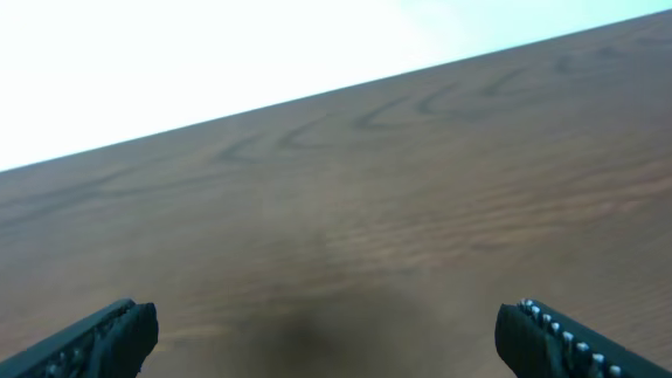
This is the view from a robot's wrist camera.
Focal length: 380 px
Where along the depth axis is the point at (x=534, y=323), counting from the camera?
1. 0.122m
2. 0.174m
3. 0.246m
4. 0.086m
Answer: 4
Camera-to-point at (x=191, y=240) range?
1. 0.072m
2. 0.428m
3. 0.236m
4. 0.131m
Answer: 2
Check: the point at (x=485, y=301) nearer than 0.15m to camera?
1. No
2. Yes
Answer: 1
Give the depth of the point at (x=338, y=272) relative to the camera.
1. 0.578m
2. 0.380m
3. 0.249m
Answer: 2
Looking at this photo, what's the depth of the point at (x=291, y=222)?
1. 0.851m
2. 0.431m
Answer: 2
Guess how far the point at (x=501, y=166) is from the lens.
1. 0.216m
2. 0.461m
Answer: 2
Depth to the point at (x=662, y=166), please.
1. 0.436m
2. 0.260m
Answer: 1
